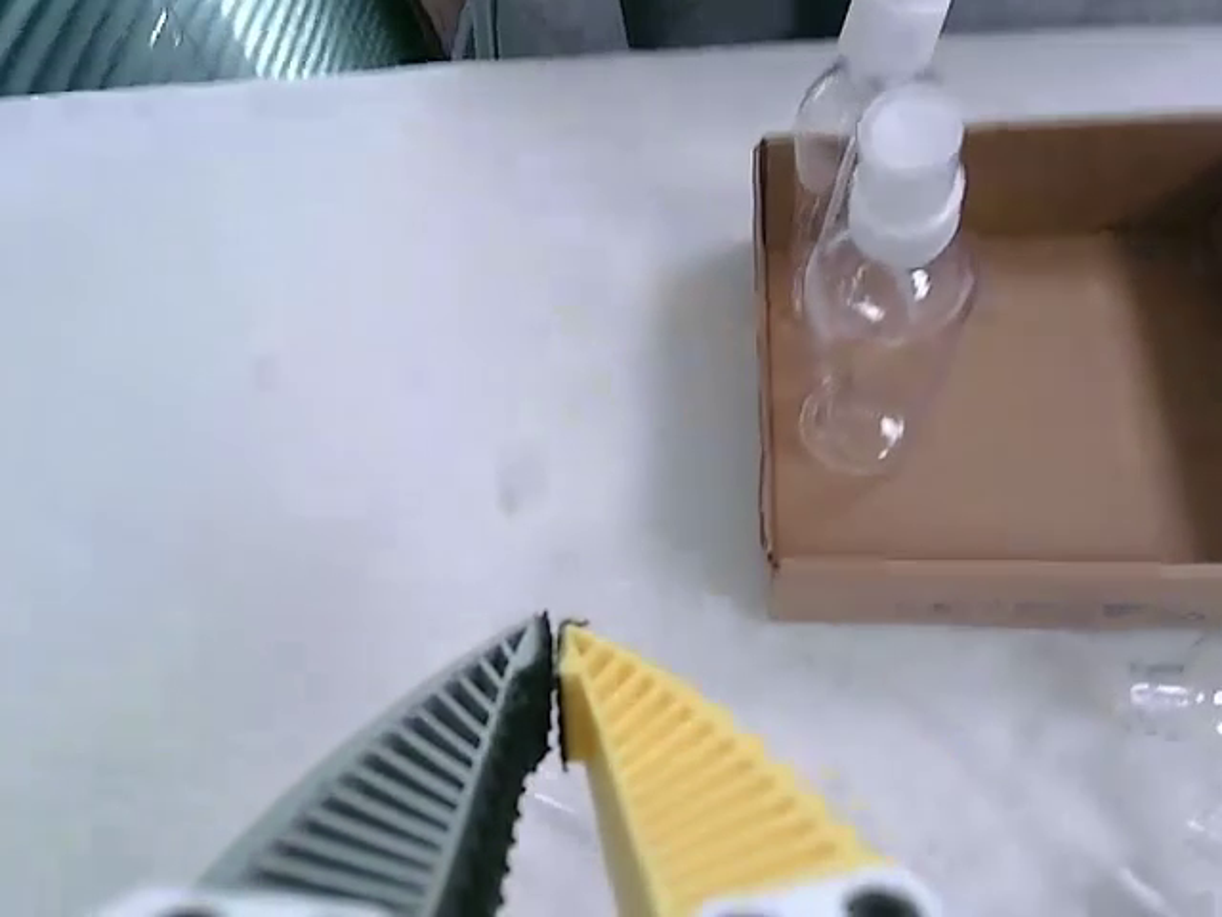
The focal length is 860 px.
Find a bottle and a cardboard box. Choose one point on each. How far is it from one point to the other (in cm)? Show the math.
Bottle: pixel (888, 285), depth ≈ 21.4 cm
Cardboard box: pixel (1054, 495), depth ≈ 26.2 cm
Difference across the image ≈ 8.5 cm
Depth difference = 26.2 - 21.4 = 4.8 cm
Straight-line distance = sqrt(difference across the image^2 + depth difference^2) = sqrt(8.5^2 + 4.8^2) = 9.8 cm
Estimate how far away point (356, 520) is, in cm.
28.5
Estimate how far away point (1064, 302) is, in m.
0.288
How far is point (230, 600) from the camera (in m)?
0.279
